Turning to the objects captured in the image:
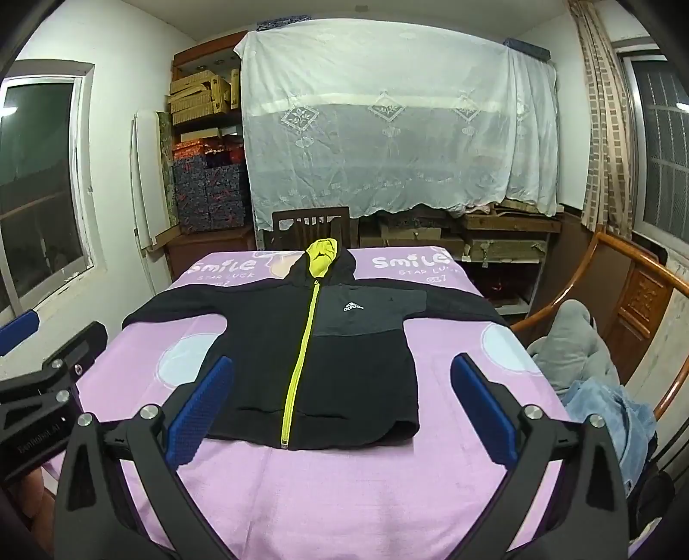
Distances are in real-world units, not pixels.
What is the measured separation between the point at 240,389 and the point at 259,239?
125.0 cm

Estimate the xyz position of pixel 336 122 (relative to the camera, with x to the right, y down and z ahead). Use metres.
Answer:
(-0.020, -0.766, 1.112)

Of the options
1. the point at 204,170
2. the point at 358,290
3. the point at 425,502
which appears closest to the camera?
the point at 425,502

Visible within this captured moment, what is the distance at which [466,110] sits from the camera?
105.7 cm

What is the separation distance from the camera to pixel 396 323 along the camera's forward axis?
0.502m

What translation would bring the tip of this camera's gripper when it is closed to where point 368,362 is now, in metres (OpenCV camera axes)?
(0.042, 0.089, 0.274)

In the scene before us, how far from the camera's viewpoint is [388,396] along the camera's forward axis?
327 millimetres

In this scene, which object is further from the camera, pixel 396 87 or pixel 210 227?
pixel 210 227

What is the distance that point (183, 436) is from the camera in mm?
61

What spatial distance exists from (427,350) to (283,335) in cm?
26.0

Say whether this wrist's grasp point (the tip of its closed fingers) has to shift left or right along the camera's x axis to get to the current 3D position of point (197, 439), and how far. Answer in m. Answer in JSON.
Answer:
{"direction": "left", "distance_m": 0.051}

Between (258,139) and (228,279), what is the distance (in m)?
0.821

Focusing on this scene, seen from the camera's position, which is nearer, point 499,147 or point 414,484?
point 414,484

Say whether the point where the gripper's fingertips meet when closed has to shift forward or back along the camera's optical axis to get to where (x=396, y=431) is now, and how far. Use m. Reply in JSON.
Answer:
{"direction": "forward", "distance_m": 0.145}

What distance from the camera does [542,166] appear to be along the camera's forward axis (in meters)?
1.078

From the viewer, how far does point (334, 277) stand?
2.231ft

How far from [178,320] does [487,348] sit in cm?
64.5

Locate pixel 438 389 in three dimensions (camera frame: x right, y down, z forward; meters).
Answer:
(0.146, 0.161, 0.356)

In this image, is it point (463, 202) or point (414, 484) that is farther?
point (463, 202)

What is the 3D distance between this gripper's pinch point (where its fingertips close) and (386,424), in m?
0.195

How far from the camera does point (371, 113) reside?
3.599ft

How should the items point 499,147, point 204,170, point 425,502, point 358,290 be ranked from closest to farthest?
point 425,502 < point 358,290 < point 499,147 < point 204,170

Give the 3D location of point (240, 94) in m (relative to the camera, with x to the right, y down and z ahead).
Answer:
(-0.575, -1.070, 1.160)

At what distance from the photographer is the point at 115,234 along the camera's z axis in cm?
100.3

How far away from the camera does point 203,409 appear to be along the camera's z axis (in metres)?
0.079

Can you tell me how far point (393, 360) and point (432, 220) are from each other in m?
1.134

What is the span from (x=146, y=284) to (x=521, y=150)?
2.291 metres
